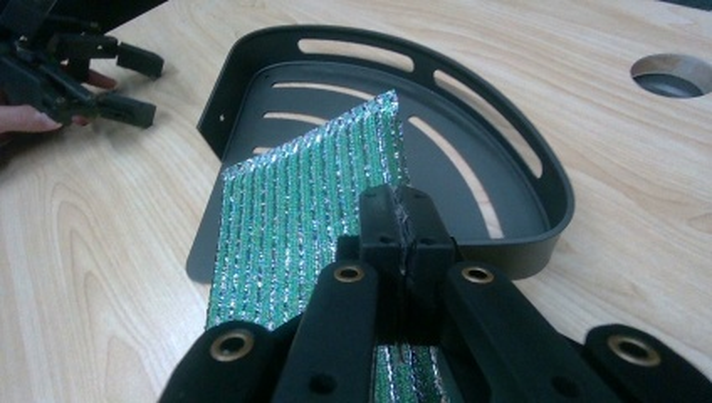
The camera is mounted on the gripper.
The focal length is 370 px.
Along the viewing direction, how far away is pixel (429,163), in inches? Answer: Approximately 9.7 in
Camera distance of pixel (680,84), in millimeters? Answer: Approximately 270 mm
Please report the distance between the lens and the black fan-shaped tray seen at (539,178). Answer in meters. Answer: Approximately 0.206 m
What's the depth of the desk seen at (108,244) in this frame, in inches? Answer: Approximately 10.3 in
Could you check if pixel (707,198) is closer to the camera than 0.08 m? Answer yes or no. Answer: No
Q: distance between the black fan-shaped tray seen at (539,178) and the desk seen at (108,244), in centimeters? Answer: Approximately 29.1 cm
